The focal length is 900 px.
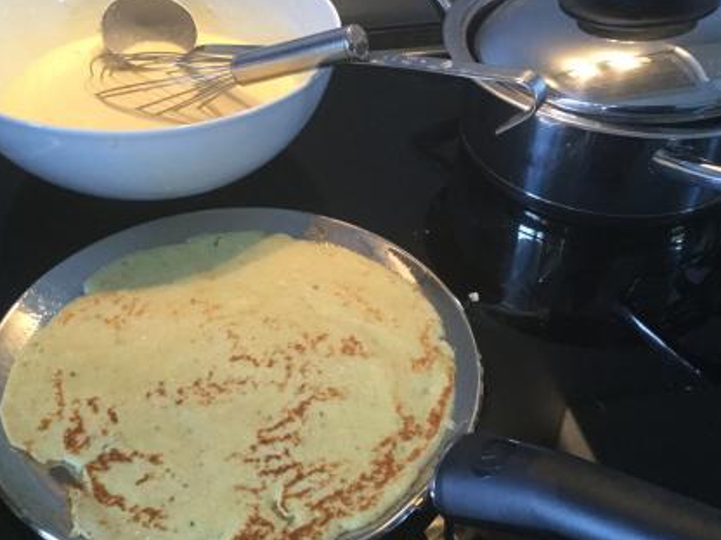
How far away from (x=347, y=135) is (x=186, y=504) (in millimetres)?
443

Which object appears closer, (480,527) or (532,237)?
(480,527)

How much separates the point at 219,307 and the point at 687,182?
0.36m

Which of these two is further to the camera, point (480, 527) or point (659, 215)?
point (659, 215)

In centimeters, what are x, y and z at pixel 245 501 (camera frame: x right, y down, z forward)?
(-7, 15, 58)

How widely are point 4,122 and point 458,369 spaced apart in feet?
1.25

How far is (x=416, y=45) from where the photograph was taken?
3.34ft

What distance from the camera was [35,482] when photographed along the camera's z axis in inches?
22.8

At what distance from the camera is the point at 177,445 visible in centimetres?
61

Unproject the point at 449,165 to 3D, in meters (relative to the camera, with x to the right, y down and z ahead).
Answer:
(0.09, -0.10, 0.87)

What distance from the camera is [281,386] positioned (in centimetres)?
65

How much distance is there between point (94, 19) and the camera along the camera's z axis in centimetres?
90

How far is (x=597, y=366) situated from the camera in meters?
0.69

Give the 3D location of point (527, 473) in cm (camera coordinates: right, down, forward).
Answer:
(9, 11, 50)

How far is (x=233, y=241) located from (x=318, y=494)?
0.25 meters

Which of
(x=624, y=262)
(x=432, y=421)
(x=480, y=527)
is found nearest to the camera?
(x=480, y=527)

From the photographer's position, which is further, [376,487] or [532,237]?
[532,237]

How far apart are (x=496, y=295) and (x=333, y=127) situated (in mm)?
273

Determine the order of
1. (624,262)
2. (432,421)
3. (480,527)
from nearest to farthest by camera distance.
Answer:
(480,527) < (432,421) < (624,262)

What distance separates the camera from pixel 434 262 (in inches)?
30.3

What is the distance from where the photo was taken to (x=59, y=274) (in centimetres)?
72

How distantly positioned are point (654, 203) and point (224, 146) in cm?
35

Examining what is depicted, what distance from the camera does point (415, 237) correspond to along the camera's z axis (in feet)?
2.60
